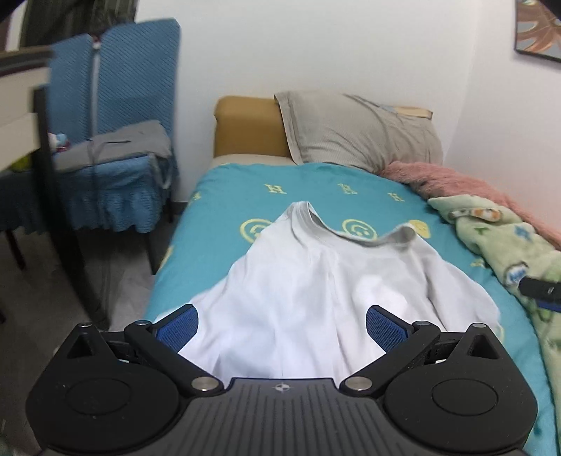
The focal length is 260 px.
Figure out whether the spot at x=174, y=203 or the spot at x=428, y=300 is nearer the camera. spot at x=428, y=300
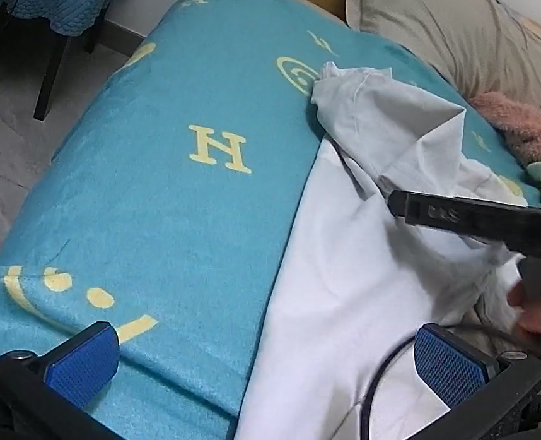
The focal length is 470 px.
Figure out whether the spot at x=356, y=202 or the spot at x=290, y=274 is nearer the camera. spot at x=290, y=274
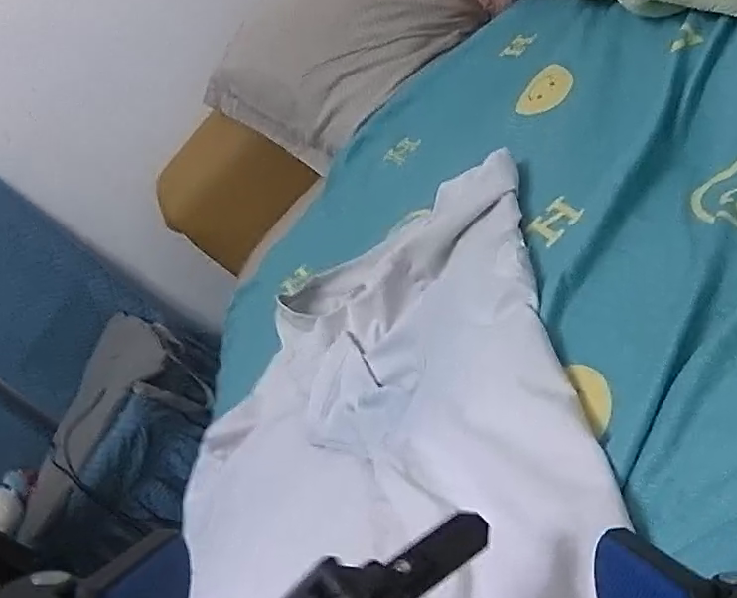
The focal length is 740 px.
Figure out whether the spot at x=241, y=241 or the spot at x=628, y=195 is nearer the camera. spot at x=628, y=195
